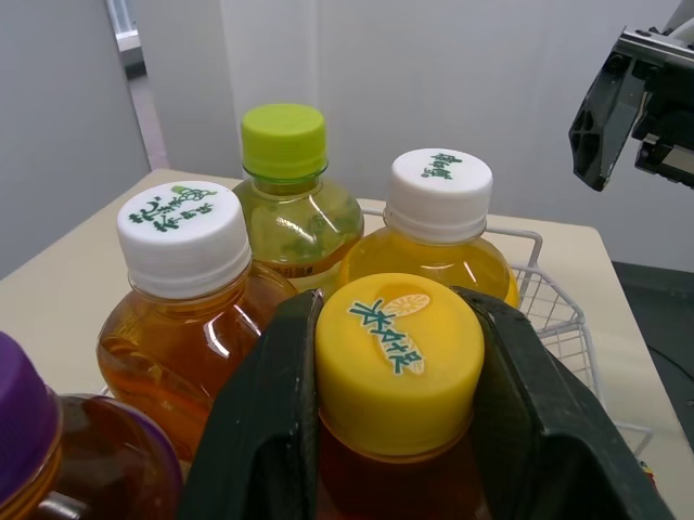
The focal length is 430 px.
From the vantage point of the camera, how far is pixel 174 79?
80.8cm

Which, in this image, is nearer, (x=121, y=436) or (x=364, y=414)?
(x=364, y=414)

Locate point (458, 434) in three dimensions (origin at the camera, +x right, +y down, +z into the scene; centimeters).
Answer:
(2.0, 3.2, 7.7)

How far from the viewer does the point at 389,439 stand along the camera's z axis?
73 millimetres

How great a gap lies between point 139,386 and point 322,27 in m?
1.035

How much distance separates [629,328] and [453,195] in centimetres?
44.7

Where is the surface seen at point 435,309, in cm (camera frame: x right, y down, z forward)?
(1.7, 0.9, 8.2)

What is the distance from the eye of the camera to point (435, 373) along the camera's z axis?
71 mm

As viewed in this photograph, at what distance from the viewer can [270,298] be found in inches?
4.86

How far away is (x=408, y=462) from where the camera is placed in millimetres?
76

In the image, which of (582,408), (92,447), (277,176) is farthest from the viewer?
(277,176)

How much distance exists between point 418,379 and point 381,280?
1.02 inches

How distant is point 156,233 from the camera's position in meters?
0.094

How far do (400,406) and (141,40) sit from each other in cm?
92.7

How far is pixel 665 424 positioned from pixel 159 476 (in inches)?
16.83

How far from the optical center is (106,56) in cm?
81.4

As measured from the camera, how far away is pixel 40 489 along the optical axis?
0.077m

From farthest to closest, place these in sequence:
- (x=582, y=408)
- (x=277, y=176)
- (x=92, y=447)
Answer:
(x=277, y=176), (x=92, y=447), (x=582, y=408)

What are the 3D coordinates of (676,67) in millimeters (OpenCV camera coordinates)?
(122, -72, 158)

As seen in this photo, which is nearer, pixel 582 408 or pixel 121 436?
pixel 582 408

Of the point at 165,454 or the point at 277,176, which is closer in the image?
the point at 165,454

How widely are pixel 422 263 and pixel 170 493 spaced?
8.6 cm

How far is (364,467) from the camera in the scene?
8.0 centimetres
